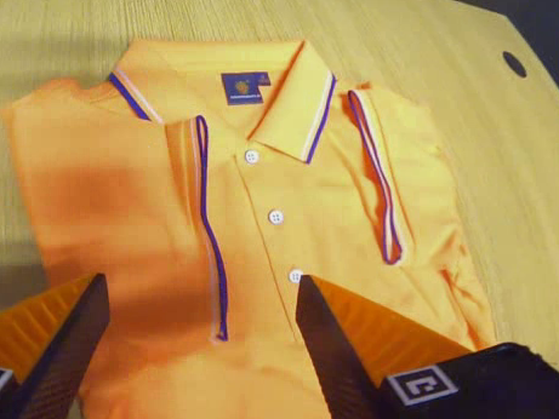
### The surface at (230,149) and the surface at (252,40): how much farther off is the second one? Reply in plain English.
Relative to the surface at (230,149), the surface at (252,40) is further back by 5.5 cm.

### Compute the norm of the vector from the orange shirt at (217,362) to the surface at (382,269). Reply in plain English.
From the orange shirt at (217,362) to the surface at (382,269) it is 12.9 cm.

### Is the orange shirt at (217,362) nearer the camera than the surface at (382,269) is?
Yes.

